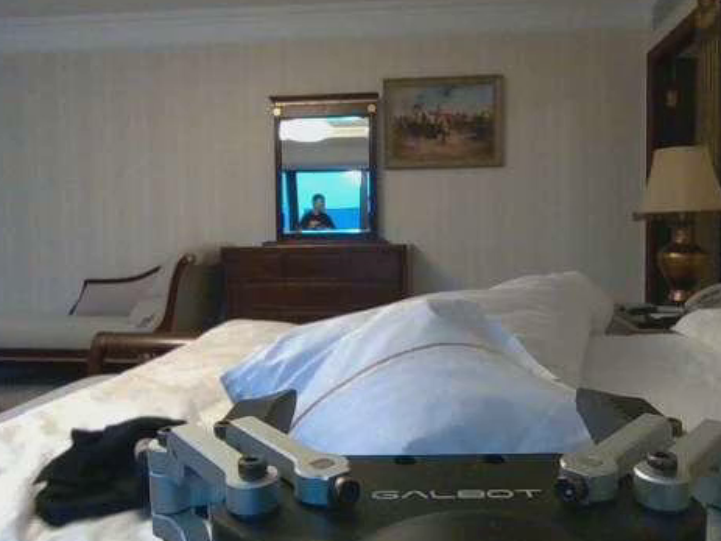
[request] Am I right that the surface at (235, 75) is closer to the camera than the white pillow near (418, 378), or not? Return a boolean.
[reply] False
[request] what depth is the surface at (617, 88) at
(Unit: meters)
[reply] Roughly 3.776 meters
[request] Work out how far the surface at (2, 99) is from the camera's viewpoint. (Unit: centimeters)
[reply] Roughly 436.6 centimeters
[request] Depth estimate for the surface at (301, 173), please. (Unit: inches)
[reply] Roughly 160.7 inches
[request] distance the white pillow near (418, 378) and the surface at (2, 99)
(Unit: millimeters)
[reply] Roughly 4651 millimeters
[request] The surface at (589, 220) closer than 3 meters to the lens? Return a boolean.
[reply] False
